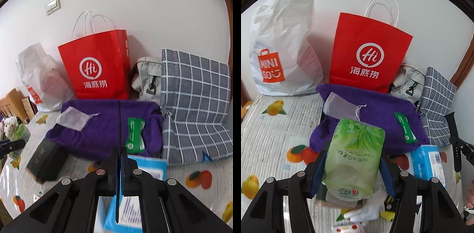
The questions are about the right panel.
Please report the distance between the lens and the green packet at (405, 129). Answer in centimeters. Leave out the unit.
34.8
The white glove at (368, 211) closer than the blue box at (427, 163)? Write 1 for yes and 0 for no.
1
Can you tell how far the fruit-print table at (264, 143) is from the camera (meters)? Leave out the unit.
0.197
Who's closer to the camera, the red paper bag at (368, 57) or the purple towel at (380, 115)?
red paper bag
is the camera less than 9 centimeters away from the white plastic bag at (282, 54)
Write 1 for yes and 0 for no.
0
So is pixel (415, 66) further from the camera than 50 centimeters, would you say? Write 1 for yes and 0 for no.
0
